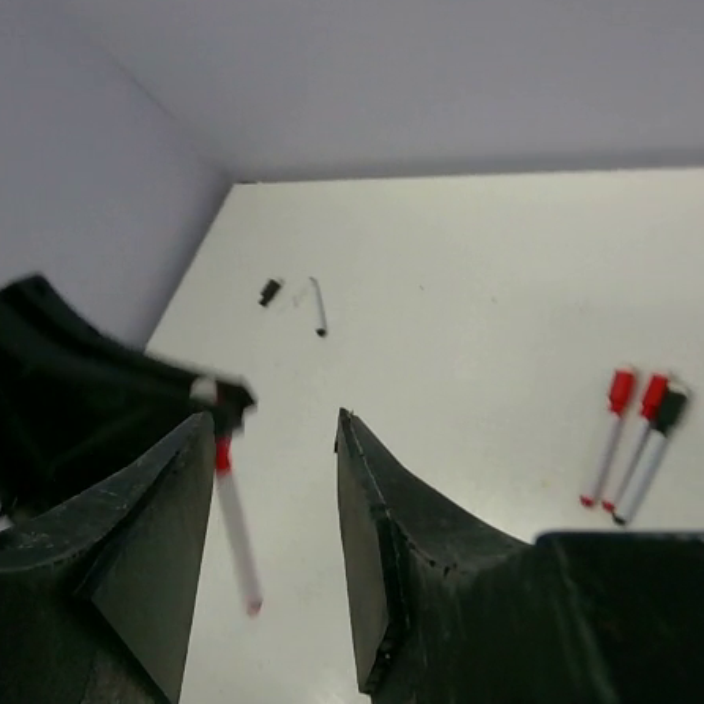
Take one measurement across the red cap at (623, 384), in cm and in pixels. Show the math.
True size ≈ 3.5 cm
Opposite edges: (616, 412), (628, 368)
Size in the image = √((628 - 616)² + (412 - 368)²) = 46 px
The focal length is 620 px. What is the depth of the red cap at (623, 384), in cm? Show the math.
Depth = focal length × true size / size in the image = 620 × 3.5 / 46 = 47.2 cm
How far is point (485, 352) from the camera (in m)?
0.566
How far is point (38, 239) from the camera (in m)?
0.800
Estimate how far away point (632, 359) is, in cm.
48.4
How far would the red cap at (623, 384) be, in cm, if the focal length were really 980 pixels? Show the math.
Depth = focal length × true size / size in the image = 980 × 3.5 / 46 = 74.6 cm
